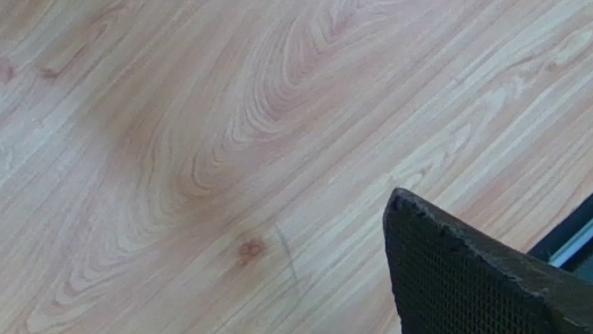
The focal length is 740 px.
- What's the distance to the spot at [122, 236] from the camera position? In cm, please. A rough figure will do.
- 38 centimeters
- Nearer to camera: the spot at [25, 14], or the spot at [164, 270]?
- The spot at [25, 14]
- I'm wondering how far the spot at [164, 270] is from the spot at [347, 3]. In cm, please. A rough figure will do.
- 17 centimeters
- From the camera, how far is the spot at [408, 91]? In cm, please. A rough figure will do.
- 40 centimeters
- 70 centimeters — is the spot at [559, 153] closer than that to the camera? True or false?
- True
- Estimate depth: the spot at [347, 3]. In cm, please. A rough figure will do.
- 38 centimeters
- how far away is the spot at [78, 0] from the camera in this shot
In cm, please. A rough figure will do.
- 34 centimeters
